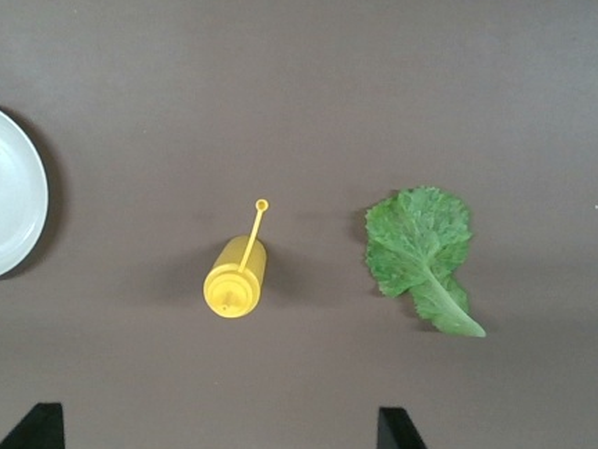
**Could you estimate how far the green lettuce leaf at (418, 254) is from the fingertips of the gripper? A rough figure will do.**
About 428 mm.

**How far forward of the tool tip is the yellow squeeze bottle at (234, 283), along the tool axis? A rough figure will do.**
Approx. 273 mm.

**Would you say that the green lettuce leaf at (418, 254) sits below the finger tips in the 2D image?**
No.

